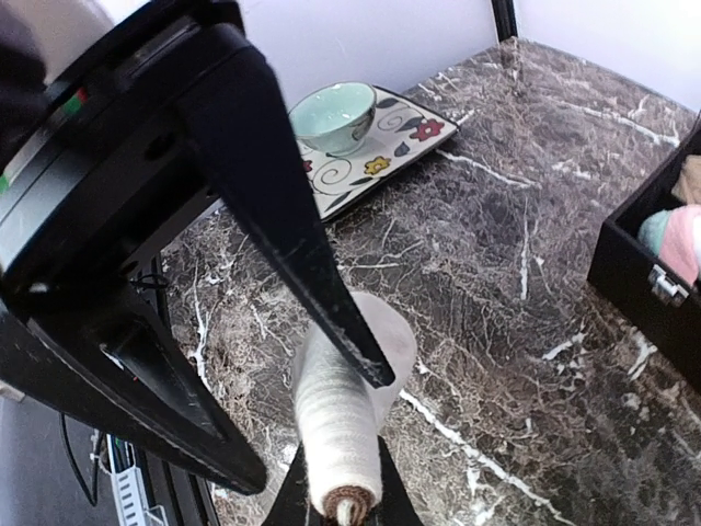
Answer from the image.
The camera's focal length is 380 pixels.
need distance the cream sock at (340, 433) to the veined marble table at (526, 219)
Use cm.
About 32.1 centimetres.
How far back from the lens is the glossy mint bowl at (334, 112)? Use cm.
About 46.8 centimetres.
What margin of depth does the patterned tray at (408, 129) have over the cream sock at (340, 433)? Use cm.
About 38.5 centimetres.
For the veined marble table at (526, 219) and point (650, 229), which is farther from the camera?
The veined marble table at (526, 219).
